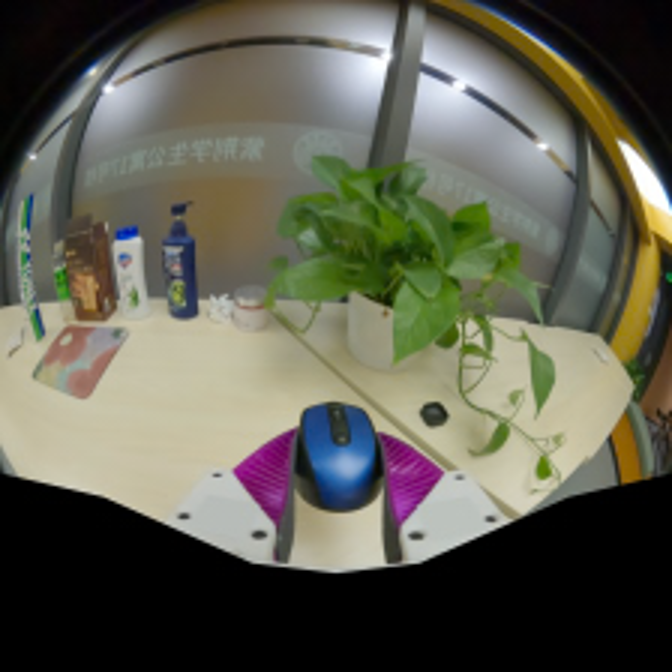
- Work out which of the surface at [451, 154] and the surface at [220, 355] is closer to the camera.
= surface at [220, 355]
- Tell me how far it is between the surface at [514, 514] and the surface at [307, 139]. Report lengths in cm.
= 83.8
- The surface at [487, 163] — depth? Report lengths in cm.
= 57.5
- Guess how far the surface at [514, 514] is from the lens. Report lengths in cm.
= 23.3
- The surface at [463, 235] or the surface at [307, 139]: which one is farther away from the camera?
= surface at [307, 139]
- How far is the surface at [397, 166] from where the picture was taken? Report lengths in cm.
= 32.5
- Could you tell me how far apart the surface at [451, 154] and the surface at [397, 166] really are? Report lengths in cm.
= 41.9
